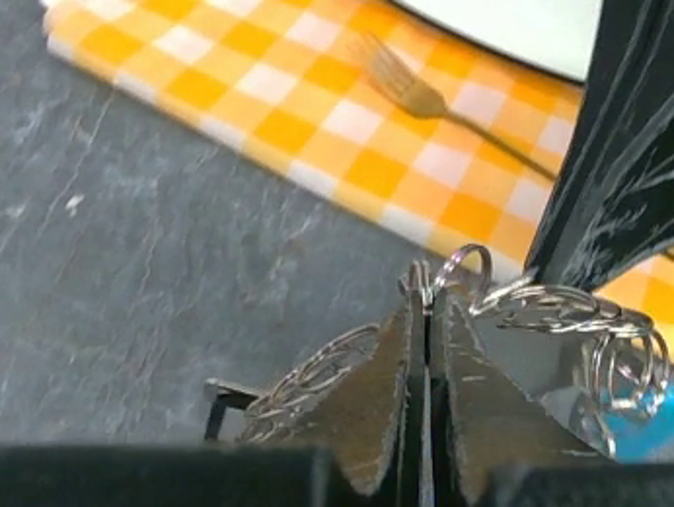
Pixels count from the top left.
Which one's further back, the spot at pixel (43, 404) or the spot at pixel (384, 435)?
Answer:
the spot at pixel (43, 404)
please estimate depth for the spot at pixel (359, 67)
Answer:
421 mm
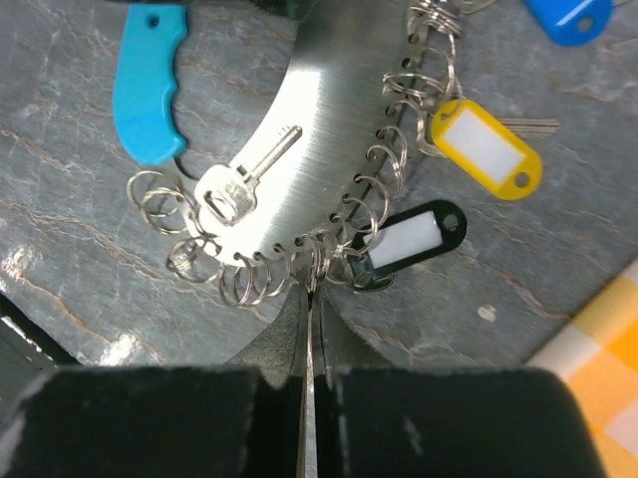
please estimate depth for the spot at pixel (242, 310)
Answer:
177 mm
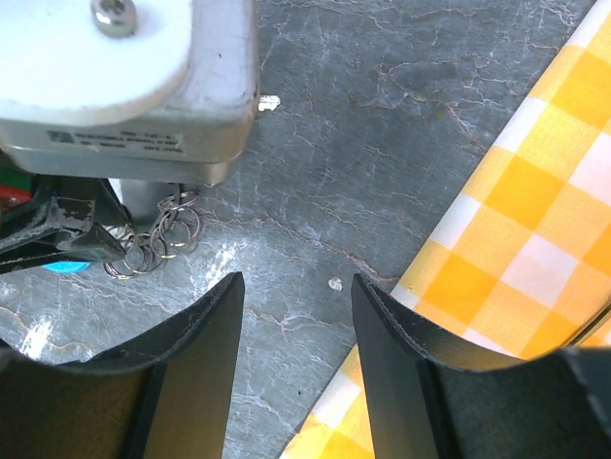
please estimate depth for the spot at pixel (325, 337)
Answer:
196 mm
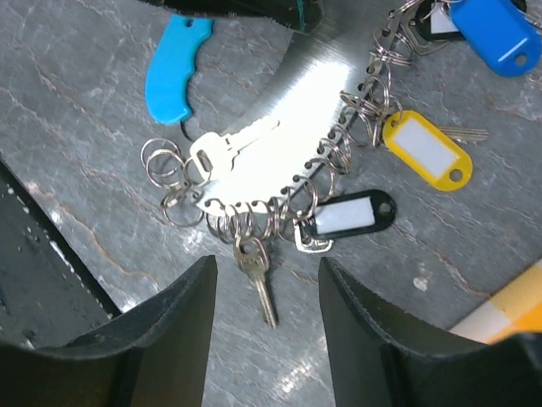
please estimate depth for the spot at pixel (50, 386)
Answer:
44 mm
